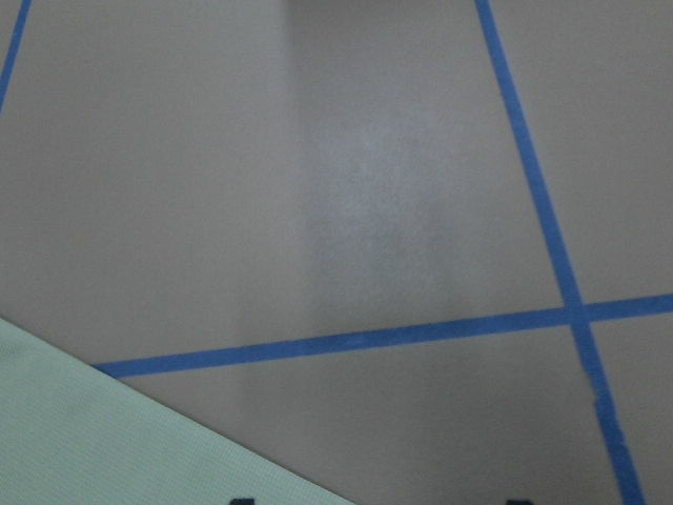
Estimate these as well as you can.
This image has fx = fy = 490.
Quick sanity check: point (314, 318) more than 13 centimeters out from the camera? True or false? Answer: true
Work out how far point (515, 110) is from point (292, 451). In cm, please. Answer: 25.2 centimeters
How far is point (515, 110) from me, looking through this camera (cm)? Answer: 32.1 centimeters
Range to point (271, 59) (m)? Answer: 0.372 meters
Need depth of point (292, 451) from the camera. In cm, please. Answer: 25.7 centimeters
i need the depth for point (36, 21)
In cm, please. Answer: 43.3 centimeters
